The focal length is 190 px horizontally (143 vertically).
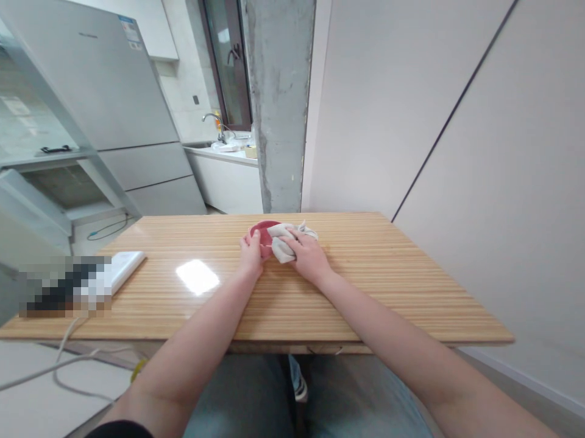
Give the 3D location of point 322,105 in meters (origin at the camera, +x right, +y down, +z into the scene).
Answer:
(0.094, -0.485, 0.613)

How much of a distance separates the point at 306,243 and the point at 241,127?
2105 mm

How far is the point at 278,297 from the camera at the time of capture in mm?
375

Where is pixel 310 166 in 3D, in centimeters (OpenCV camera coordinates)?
(6.8, -28.3, 78.2)

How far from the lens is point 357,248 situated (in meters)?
0.515

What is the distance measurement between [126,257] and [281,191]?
26.51 inches

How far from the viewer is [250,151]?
3.439 ft

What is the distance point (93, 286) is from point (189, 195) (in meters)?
1.317

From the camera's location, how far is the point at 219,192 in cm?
166.1

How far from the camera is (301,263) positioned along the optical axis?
38.4cm

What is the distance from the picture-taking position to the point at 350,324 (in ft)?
1.058

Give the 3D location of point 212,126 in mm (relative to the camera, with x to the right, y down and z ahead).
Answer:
(-868, -1318, 1908)

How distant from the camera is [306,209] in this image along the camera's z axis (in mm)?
941

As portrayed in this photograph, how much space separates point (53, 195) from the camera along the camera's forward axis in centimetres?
152.1

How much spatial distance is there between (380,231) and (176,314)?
57.3cm

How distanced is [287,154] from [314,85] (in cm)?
27.9

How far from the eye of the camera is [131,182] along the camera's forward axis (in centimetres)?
121.8
